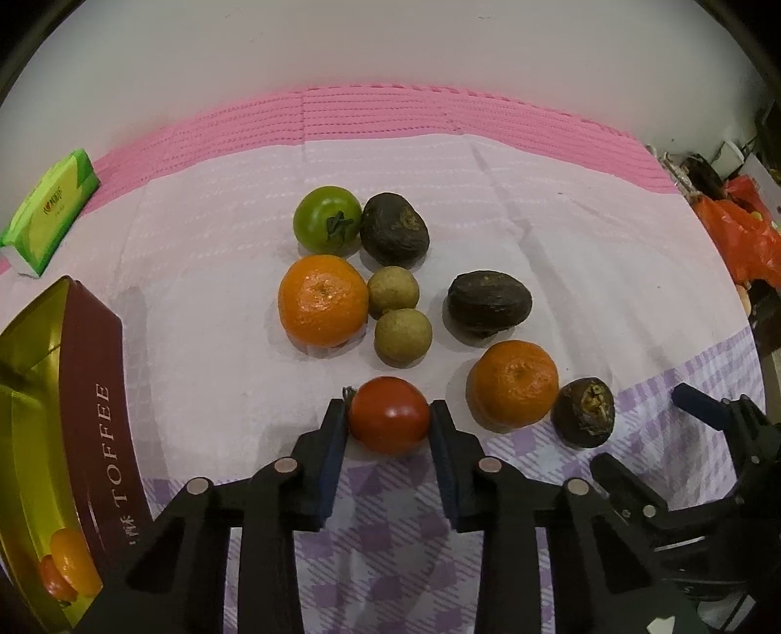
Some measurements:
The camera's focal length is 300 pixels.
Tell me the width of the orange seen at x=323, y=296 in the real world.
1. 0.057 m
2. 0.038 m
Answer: 2. 0.038 m
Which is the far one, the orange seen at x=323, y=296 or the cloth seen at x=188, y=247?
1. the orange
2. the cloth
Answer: 2. the cloth
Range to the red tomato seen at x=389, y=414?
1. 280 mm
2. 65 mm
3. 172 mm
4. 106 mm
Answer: 4. 106 mm
